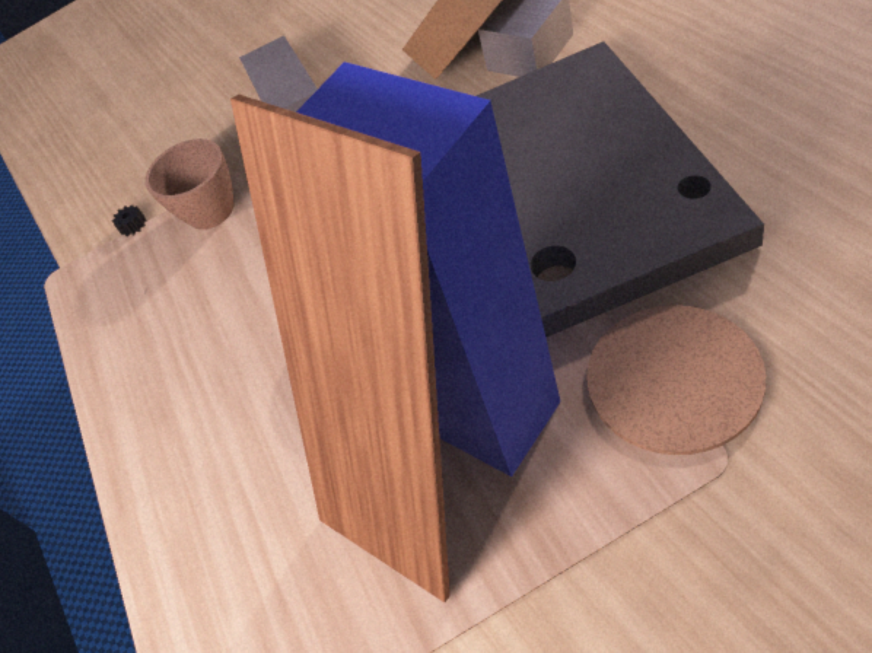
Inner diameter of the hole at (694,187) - 0.019 m
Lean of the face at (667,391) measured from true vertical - 90°
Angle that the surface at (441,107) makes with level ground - 0°
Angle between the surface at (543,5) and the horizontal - 0°
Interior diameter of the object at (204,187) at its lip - 0.052 m
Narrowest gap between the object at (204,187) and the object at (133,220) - 0.029 m
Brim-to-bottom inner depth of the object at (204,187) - 0.036 m
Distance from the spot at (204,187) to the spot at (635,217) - 0.281 m
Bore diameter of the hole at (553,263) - 0.026 m
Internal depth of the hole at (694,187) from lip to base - 0.014 m
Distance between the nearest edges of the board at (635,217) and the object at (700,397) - 0.011 m
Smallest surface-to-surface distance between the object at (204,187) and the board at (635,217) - 0.141 m
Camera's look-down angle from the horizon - 52°
